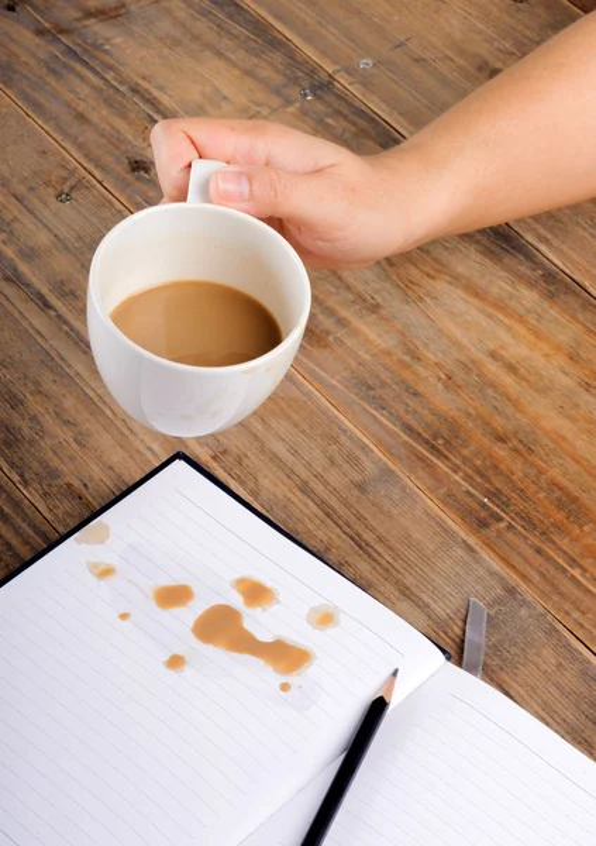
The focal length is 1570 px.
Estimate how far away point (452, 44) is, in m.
0.922
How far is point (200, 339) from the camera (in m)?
0.652
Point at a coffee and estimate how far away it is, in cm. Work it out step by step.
Position in the image: (197, 323)
Endpoints: (112, 313), (281, 333)
Size in pixels = √((281 − 112)² + (333 − 313)²) = 170 px
True size ≈ 7.2 cm
Depth = focal length × true size / size in pixels = 1570 × 7.2 / 170 = 66.5 cm
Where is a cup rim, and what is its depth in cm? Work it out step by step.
Position in the image: (224, 213)
Endpoints: (92, 267), (309, 309)
Size in pixels = √((309 − 92)² + (309 − 267)²) = 221 px
True size ≈ 8.8 cm
Depth = focal length × true size / size in pixels = 1570 × 8.8 / 221 = 62.5 cm
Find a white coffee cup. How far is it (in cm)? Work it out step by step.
Position in the image: (195, 258)
Endpoints: (175, 433), (214, 162)
Size in pixels = √((214 − 175)² + (433 − 162)²) = 274 px
True size ≈ 11.2 cm
Depth = focal length × true size / size in pixels = 1570 × 11.2 / 274 = 64.2 cm
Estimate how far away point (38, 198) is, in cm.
81.6
